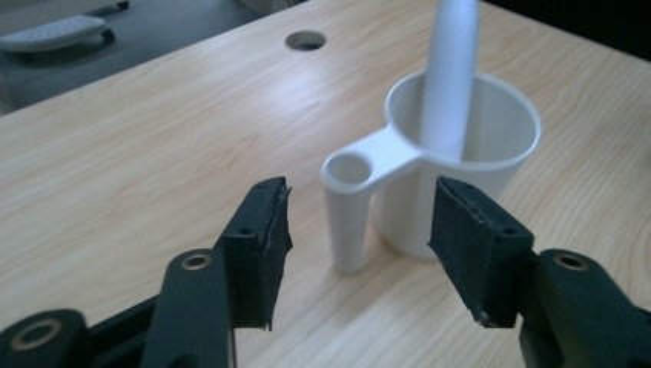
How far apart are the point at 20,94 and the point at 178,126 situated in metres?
1.525

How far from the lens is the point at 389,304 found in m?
0.204

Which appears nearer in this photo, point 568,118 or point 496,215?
point 496,215

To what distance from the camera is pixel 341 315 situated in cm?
20.1

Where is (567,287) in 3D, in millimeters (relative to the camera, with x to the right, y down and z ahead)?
(44, 19, 60)

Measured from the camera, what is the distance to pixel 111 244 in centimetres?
23.3

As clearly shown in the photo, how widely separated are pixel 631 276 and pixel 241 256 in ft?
0.855

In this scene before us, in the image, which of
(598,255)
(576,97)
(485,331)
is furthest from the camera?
(576,97)

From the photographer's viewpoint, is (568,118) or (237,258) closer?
(237,258)

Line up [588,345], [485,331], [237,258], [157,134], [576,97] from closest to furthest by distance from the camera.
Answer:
[588,345] < [237,258] < [485,331] < [157,134] < [576,97]

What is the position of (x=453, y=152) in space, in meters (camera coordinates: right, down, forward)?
(0.069, -0.017, 0.180)

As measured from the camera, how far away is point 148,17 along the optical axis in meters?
1.729

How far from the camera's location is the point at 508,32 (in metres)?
0.405

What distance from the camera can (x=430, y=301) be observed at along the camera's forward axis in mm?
205

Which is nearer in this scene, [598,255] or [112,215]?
[598,255]

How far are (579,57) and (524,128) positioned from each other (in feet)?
0.952

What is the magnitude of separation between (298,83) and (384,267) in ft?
0.707

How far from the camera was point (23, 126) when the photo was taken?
312mm

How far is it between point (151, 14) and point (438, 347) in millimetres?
2091

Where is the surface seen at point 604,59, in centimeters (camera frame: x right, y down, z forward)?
(30.9, -13.9, 36.7)

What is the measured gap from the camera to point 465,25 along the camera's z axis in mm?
160

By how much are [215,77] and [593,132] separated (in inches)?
14.50

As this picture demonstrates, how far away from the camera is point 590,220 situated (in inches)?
9.43
